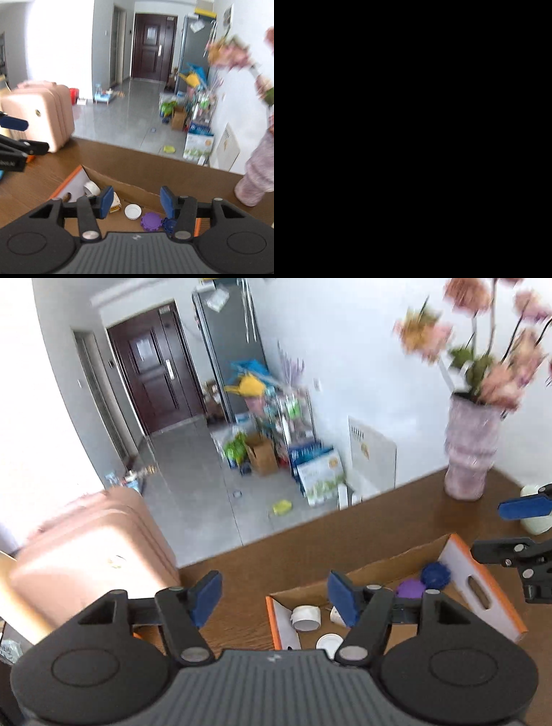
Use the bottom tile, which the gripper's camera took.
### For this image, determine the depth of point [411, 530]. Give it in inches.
I'd say 19.6 in.

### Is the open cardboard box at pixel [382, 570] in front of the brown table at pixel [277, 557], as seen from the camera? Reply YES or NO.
YES

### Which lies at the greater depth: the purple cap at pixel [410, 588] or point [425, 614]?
The purple cap at pixel [410, 588] is further away.

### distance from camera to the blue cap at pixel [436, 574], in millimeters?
383 mm.

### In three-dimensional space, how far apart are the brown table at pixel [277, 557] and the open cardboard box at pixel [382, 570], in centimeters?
That's roughly 21.2 cm.

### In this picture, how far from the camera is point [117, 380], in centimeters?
That's 336.9 cm.

